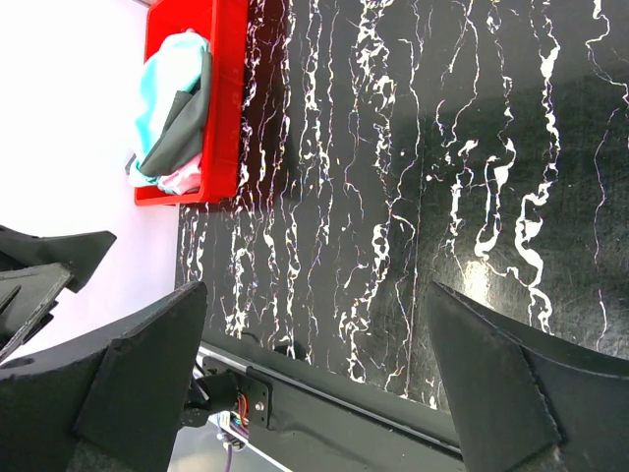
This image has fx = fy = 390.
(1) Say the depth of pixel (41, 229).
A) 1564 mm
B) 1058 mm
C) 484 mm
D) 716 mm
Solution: D) 716 mm
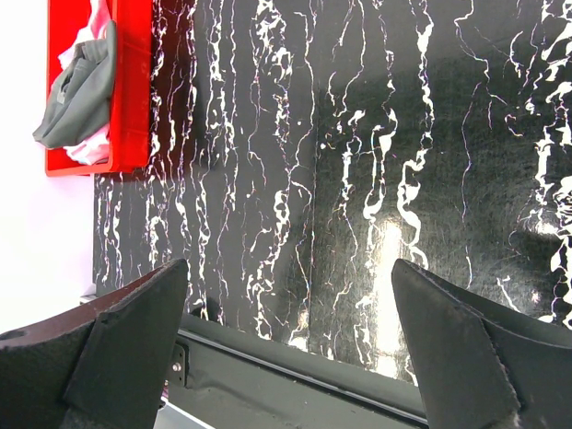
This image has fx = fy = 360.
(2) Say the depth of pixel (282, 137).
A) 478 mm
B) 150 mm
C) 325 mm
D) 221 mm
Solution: A) 478 mm
